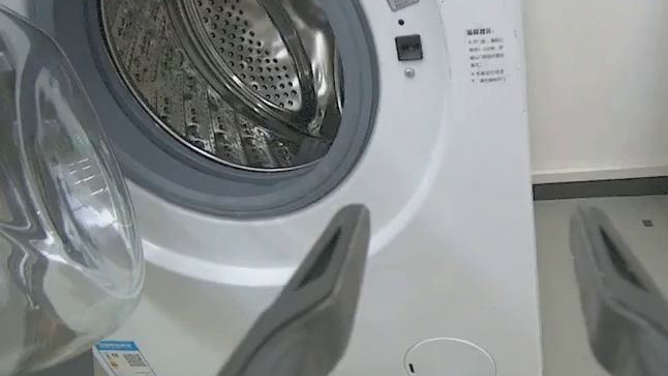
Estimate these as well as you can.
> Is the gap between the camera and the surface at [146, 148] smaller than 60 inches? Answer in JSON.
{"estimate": true}
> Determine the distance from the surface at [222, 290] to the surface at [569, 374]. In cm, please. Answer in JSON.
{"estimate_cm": 46.5}
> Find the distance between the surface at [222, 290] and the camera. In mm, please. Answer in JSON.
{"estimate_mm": 643}
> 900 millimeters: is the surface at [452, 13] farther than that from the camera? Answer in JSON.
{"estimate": false}
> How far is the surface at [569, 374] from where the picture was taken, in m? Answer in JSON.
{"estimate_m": 0.646}
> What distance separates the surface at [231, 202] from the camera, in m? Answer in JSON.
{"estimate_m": 0.595}
